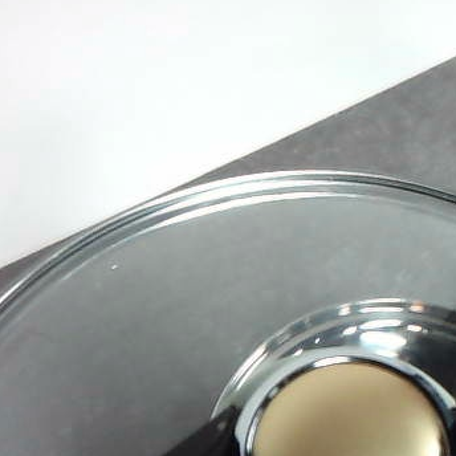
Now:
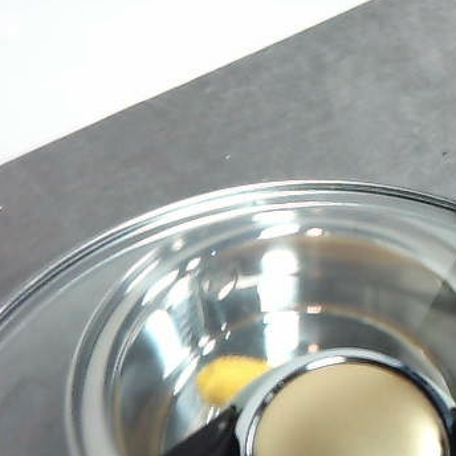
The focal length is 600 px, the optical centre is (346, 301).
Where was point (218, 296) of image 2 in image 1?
hidden
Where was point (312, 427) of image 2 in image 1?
moved
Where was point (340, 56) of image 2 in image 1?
[418, 119]
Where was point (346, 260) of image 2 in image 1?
hidden
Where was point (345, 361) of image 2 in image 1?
moved
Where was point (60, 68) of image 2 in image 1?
[169, 135]
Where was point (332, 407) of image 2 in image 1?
moved
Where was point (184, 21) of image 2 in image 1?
[280, 90]
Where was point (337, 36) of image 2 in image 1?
[416, 98]
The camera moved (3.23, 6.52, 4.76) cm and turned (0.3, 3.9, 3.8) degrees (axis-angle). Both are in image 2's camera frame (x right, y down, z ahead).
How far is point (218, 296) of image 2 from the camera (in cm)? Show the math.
Same point in image 1: hidden, so can't triangulate
Estimated depth ≈ 22.4 cm
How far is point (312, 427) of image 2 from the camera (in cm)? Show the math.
Same point in image 1: it moved, so can't triangulate
Estimated depth ≈ 11.1 cm
